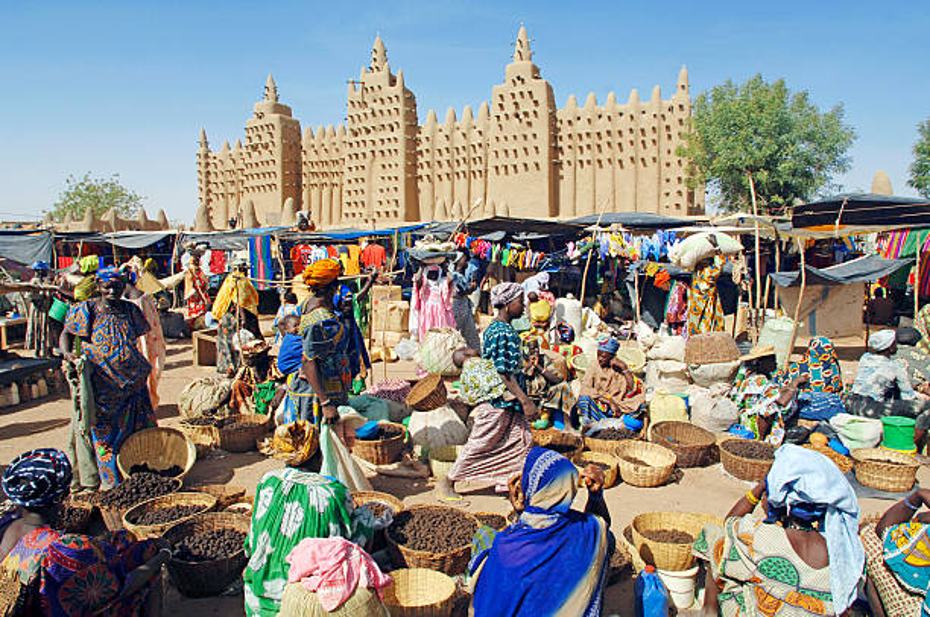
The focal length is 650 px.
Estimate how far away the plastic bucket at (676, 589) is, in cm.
351.0
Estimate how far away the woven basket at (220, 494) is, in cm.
461.3
